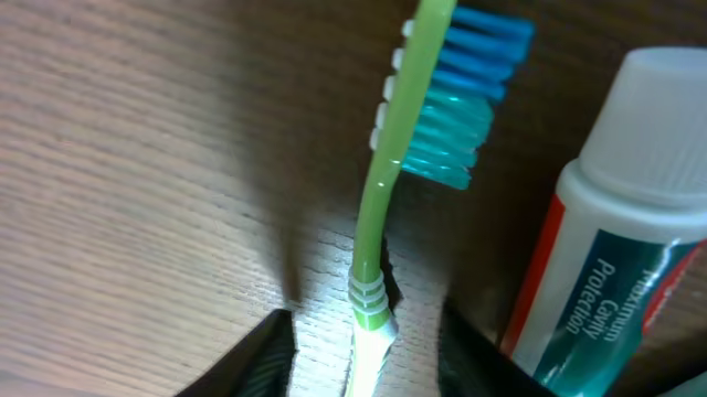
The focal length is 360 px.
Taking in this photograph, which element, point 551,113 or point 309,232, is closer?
point 551,113

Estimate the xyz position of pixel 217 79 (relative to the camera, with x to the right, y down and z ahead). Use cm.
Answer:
(-2.7, -2.3, 7.0)

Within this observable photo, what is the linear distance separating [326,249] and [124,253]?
57 mm

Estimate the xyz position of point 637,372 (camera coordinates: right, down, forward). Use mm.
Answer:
(77, 47, 96)

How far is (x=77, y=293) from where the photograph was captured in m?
0.109

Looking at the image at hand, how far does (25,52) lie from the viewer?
7.2 centimetres

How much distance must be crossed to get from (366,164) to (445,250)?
0.028 metres

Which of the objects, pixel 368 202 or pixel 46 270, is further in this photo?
pixel 46 270

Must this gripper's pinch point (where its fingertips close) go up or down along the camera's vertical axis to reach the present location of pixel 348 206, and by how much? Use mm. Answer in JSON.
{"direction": "up", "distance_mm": 32}

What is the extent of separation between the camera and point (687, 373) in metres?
0.094

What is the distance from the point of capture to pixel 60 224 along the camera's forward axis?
95 mm

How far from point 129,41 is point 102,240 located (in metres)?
0.056

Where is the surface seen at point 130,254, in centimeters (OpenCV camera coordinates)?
(-6.2, 1.5, 9.7)

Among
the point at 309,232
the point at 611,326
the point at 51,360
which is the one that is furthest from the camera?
the point at 51,360

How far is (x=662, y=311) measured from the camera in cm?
8.5

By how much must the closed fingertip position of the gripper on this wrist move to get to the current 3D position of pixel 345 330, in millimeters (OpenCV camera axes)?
(-2, 4, 7)

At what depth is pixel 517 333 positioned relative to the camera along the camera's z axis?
0.249 ft

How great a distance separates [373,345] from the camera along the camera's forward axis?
0.295ft

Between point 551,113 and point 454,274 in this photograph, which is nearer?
point 551,113

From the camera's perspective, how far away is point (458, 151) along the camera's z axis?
0.198 feet

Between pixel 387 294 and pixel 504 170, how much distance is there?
4.3cm

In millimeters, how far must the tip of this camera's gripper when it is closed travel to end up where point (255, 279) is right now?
29

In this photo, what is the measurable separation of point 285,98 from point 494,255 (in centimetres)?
5.7

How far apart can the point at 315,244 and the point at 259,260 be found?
0.017 m

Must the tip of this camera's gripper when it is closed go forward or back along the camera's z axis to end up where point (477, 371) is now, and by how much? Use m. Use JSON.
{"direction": "back", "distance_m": 0.032}

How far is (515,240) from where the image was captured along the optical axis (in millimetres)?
79

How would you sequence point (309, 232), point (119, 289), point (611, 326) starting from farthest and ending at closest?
point (119, 289), point (309, 232), point (611, 326)
